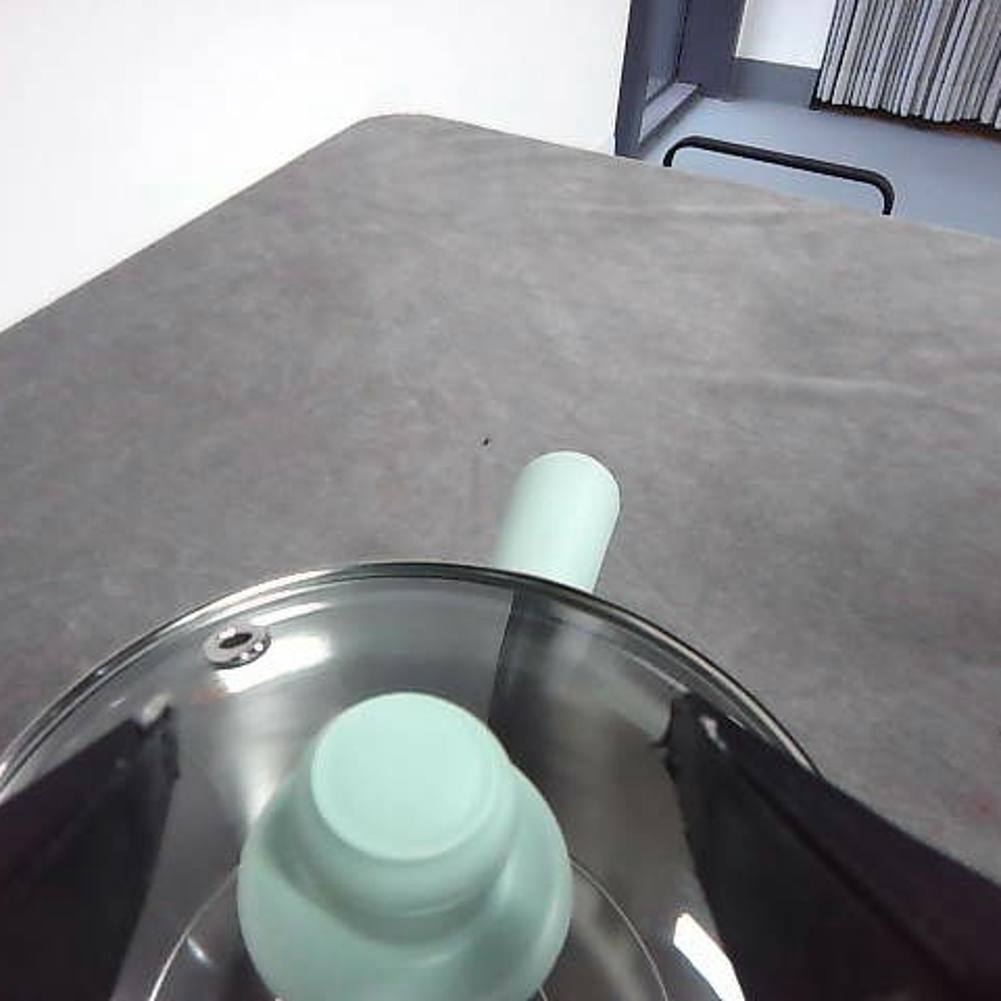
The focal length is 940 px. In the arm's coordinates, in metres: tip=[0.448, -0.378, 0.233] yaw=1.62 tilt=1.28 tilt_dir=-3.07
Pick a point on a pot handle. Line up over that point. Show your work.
Pot handle: at (564, 505)
Going straight down, the gripper lands at: (435, 764)
Gap right in the image: about 0.033 m
Gap up in the image: about 0.129 m
Image right, in the arm's axes = (cos(yaw), sin(yaw)) = (cos(1.62), sin(1.62)) = (-0.049, 0.999)
Image up, in the arm's axes = (-sin(yaw), cos(yaw)) = (-0.999, -0.049)
Move = gap right * image right + gap up * image up = 0.033 * (-0.049, 0.999) + 0.129 * (-0.999, -0.049) = (-0.130, 0.027) m
Goal = tip + move = (0.448, -0.378) + (-0.130, 0.027) = (0.318, -0.351) m
Distance to move = sqrt((-0.130)^2 + 0.027^2) = 0.133 m
Lined up to begin with (within 0.02 m)? 0.133 >= 0.02, so no
